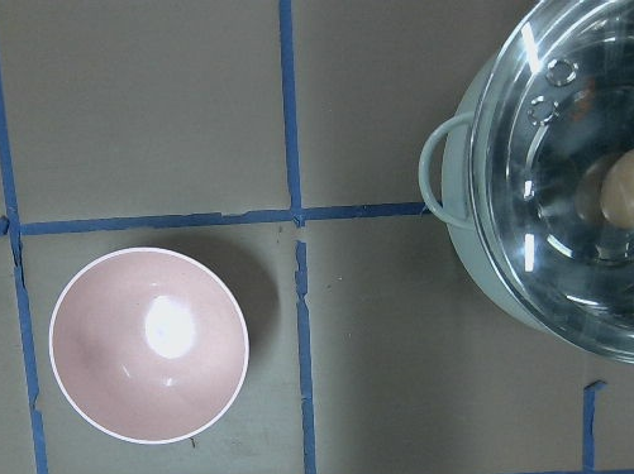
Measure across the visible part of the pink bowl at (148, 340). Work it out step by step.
Real span ≈ 14.7 cm
Edge pixels: (149, 248), (149, 443)
Span in pixels = 443 − 248 = 195 px
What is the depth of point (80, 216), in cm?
49.3
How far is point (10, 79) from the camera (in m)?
0.479
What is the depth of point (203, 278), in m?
0.454
